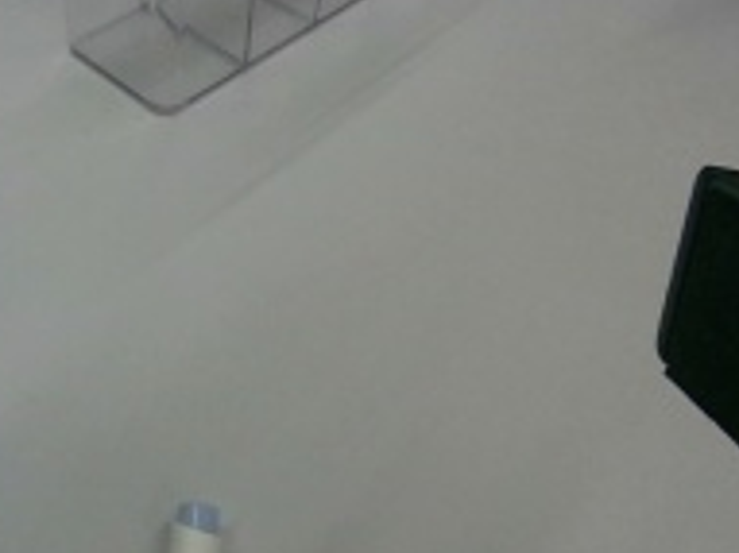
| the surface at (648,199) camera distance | 12.3 inches. |
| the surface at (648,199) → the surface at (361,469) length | 5.9 inches. |
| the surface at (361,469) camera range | 9.0 inches. |
